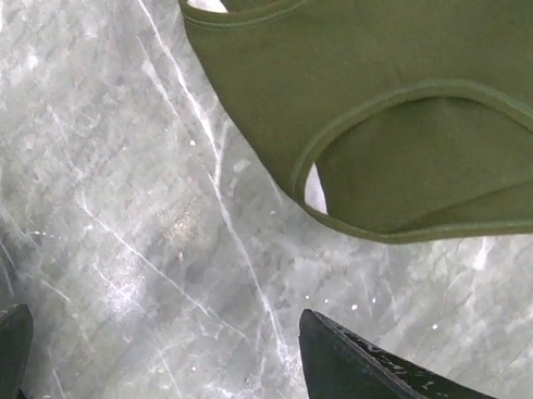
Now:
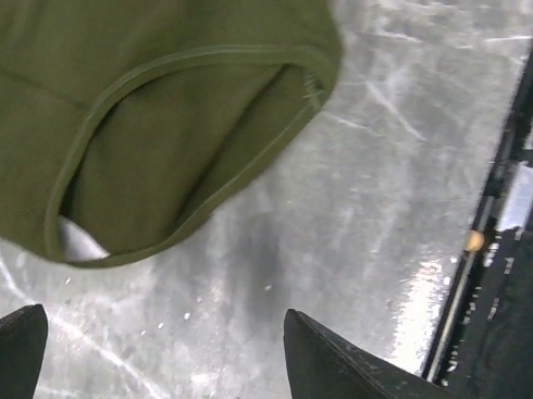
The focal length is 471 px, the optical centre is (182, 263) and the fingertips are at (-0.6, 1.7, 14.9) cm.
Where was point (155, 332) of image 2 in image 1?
[317, 302]
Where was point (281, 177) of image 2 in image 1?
[507, 250]
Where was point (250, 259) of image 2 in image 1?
[437, 296]
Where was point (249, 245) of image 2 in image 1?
[445, 285]
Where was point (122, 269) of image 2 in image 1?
[329, 233]
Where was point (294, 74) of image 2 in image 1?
out of view
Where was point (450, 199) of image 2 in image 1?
out of view
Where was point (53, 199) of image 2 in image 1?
[321, 138]
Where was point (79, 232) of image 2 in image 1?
[316, 177]
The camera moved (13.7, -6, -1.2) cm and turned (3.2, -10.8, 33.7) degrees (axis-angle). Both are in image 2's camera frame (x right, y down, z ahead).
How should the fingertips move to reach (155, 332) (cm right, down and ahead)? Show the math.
Match in image 1: (317, 302)
Lens distortion: small
Without the rotation = (317, 302) rotated by (-3.2, 10.8, -33.7) degrees = (422, 216)
Disparity in x = 422 - 155 = 267 px
Pixels from centre = 422 - 182 = 240 px
Depth = (focal length * move right - pixels from centre * move ahead) / disparity = (471 * 13.7 - 240 * (-1.2)) / 267 = (6452.7 - (-288)) / 267 = 6740.7 / 267 = 25.2 cm
Right of the camera = (x - centre x) * depth / focal length = (155 - 182) * 25.2 / 471 = -1.4 cm
Down from the camera = (y - centre y) * depth / focal length = (332 - 263) * 25.2 / 471 = 3.7 cm
From the fingertips = (right, down, depth) - fingertips = (-1.4, 3.7, 25.2) - (-0.6, 1.7, 14.9) = (-0.8, 2.0, 10.3) cm
Between the fingers? no
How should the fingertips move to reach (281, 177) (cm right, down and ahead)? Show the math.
Match in image 1: (507, 250)
Lens distortion: small
Without the rotation = (507, 250) rotated by (-3.2, 10.8, -33.7) degrees = (581, 43)
Disparity in x = 581 - 281 = 300 px
Pixels from centre = 581 - 182 = 399 px
Depth = (focal length * move right - pixels from centre * move ahead) / disparity = (471 * 13.7 - 399 * (-1.2)) / 300 = (6452.7 - (-478.8)) / 300 = 6931.5 / 300 = 23.1 cm
Right of the camera = (x - centre x) * depth / focal length = (281 - 182) * 23.1 / 471 = 4.9 cm
Down from the camera = (y - centre y) * depth / focal length = (177 - 263) * 23.1 / 471 = -4.2 cm
From the fingertips = (right, down, depth) - fingertips = (4.9, -4.2, 23.1) - (-0.6, 1.7, 14.9) = (5.5, -5.9, 8.2) cm
Between the fingers? no
